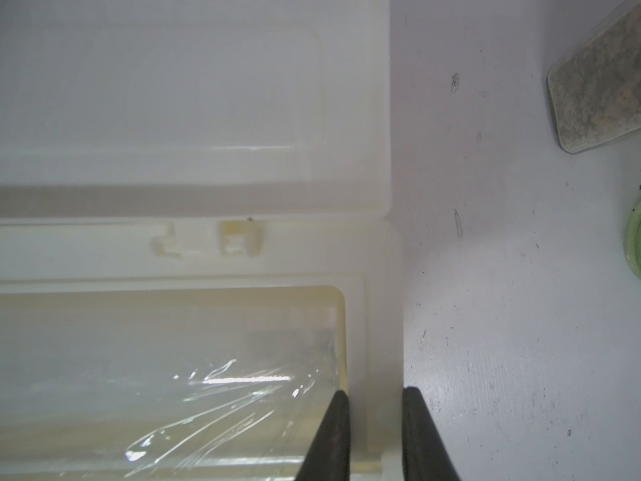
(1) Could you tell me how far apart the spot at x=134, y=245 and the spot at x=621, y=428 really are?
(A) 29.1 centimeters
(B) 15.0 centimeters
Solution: (A) 29.1 centimeters
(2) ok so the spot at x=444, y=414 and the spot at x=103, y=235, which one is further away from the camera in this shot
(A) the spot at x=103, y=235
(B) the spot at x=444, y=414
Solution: (B) the spot at x=444, y=414
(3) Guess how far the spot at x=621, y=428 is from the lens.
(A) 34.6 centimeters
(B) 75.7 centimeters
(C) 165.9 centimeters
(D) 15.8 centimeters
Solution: (D) 15.8 centimeters
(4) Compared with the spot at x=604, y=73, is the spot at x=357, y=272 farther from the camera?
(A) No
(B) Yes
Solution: (A) No
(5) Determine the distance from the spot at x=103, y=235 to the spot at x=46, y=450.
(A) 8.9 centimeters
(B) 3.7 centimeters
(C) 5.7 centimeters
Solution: (A) 8.9 centimeters
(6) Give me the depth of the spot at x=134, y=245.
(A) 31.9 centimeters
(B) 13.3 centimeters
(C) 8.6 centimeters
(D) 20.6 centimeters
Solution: (C) 8.6 centimeters
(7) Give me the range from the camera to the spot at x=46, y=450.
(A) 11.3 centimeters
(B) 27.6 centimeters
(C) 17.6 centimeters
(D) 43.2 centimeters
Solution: (A) 11.3 centimeters
